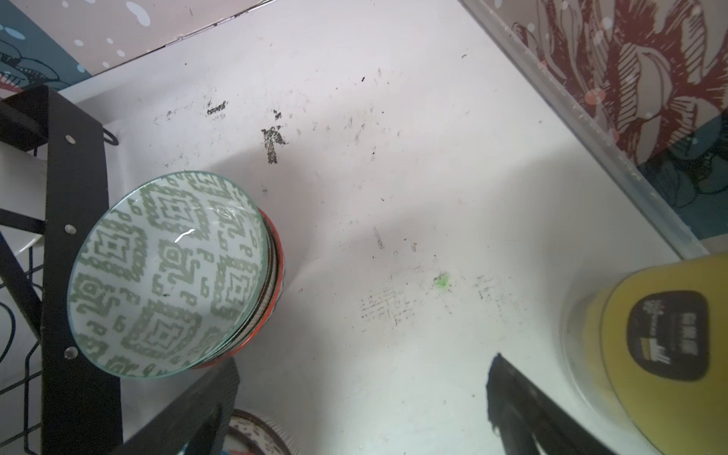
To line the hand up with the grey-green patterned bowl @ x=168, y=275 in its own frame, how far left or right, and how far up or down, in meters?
Left by 0.146 meters / down by 0.033 meters.
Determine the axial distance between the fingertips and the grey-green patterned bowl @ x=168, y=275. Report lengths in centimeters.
9.7 centimeters.
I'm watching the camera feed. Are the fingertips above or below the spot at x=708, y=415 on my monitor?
Above.
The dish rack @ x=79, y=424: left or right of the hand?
Left.
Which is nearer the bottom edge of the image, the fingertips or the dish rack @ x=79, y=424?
The dish rack @ x=79, y=424.
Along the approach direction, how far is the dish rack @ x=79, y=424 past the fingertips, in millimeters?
31 millimeters.
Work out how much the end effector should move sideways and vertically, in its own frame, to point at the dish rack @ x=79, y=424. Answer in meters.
Left by 0.178 meters / down by 0.091 meters.
